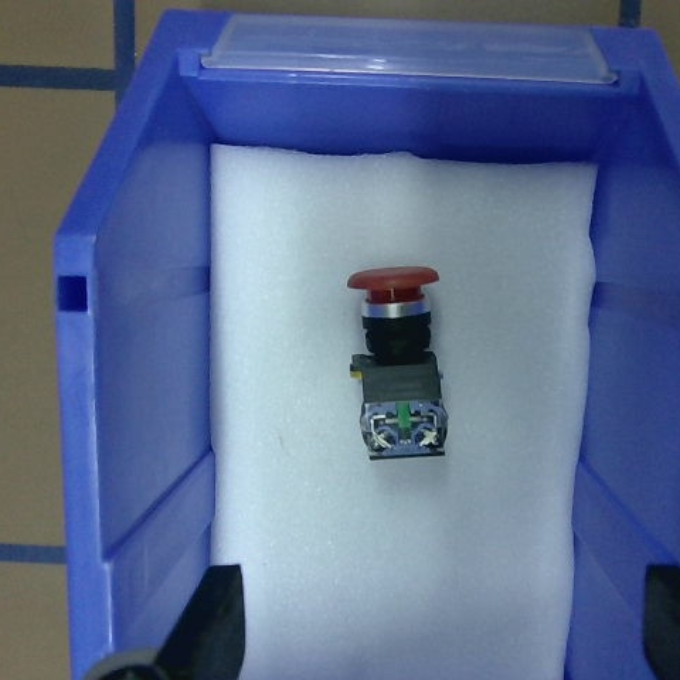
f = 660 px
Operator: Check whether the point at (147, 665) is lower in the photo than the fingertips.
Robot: Yes
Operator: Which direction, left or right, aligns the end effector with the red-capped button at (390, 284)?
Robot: Left
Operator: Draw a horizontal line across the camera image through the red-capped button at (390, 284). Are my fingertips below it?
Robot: Yes
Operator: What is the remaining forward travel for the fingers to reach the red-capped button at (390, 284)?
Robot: 11.0 centimetres
